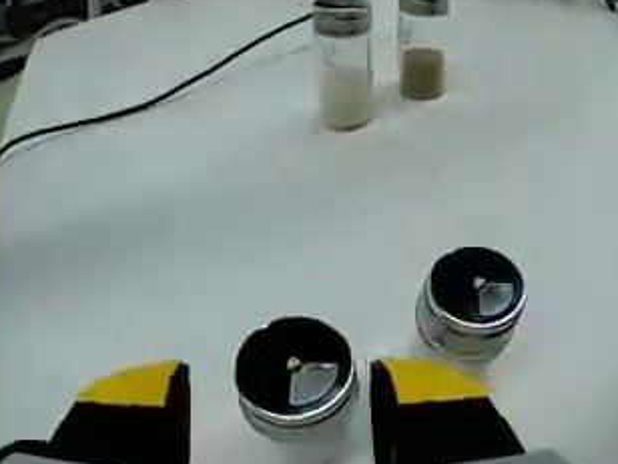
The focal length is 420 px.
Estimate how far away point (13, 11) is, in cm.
341.9
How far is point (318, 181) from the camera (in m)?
0.351
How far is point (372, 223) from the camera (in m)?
0.307
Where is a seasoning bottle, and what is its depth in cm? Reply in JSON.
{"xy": [344, 17], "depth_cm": 34.1}
